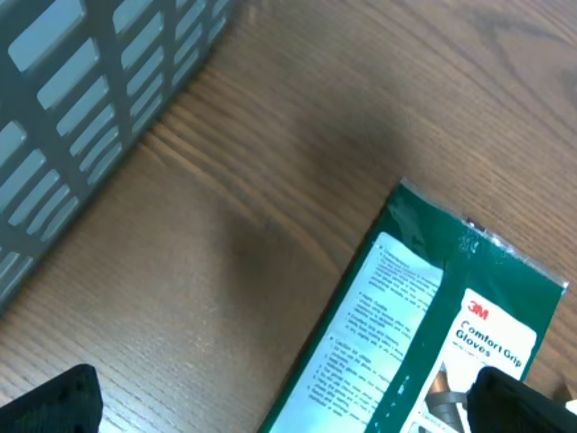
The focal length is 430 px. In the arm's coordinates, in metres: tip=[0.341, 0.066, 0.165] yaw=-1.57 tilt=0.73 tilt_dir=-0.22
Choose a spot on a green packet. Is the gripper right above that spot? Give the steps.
Green packet: at (442, 305)
Where the gripper would land: (224, 362)
Error right in the image ≈ 0.139 m
Error up in the image ≈ 0.037 m
Image right, in the arm's axes = (cos(yaw), sin(yaw)) = (cos(-1.57), sin(-1.57)) = (0.001, -1.000)
Image up, in the arm's axes = (-sin(yaw), cos(yaw)) = (1.000, 0.001)
Move = error right · image right + error up · image up = 0.139 · (0.001, -1.000) + 0.037 · (1.000, 0.001) = (0.037, -0.139) m
Goal = tip + move = (0.341, 0.066) + (0.037, -0.139) = (0.378, -0.073) m
Distance to move = √(0.037² + (-0.139)²) = 0.144 m
Lined up (within 0.02 m)? 0.144 ≥ 0.02, so no
